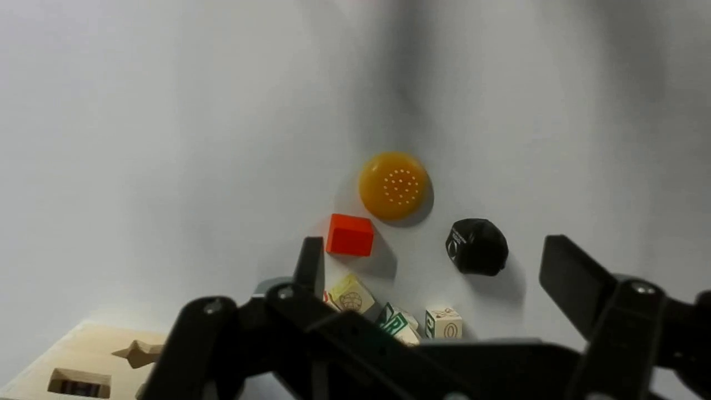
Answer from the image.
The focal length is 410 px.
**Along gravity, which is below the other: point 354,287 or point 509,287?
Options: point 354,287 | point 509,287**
point 509,287

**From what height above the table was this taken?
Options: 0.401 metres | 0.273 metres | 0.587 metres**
0.401 metres

